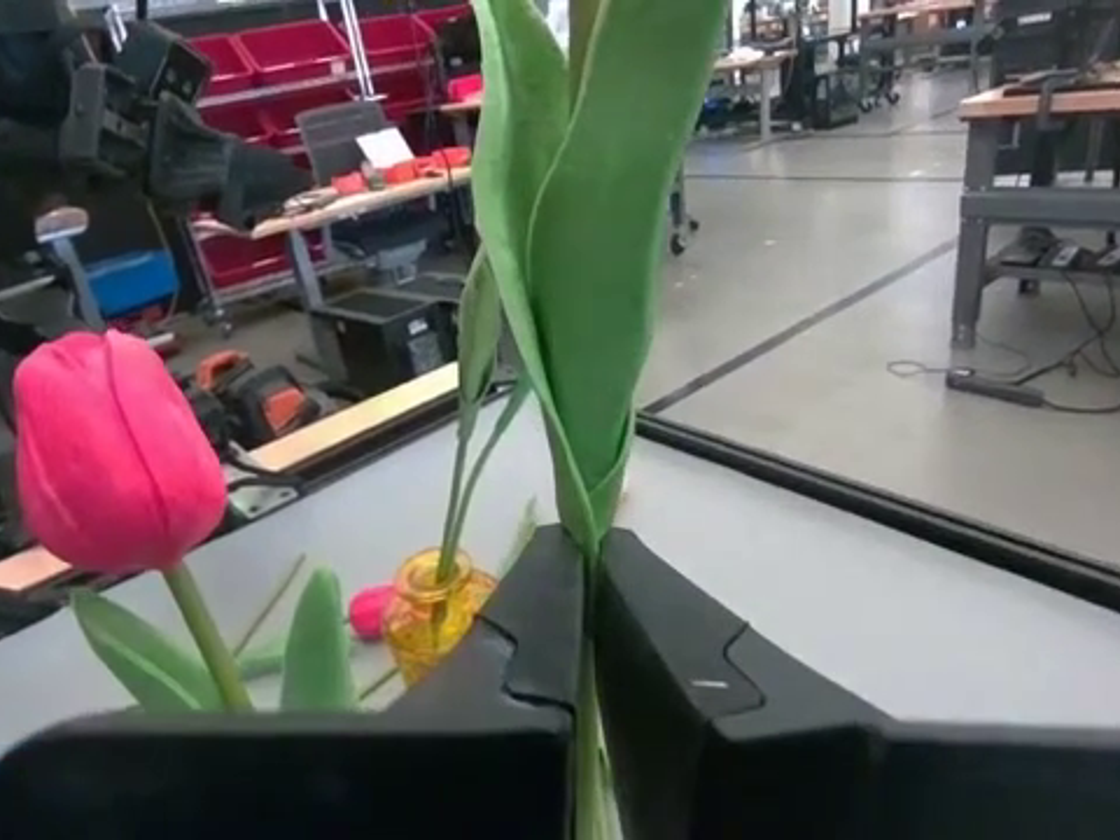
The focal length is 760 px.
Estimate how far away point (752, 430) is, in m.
2.38
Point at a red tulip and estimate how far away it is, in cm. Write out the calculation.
Position in the image: (115, 463)
Edges: (107, 334), (129, 571)
Size in the image = √((129 − 107)² + (571 − 334)²) = 238 px
Actual size ≈ 4.5 cm
Depth = focal length × actual size ÷ size in the image = 760 × 4.5 ÷ 238 = 14.4 cm
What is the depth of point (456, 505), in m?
0.40
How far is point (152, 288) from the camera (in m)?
4.07
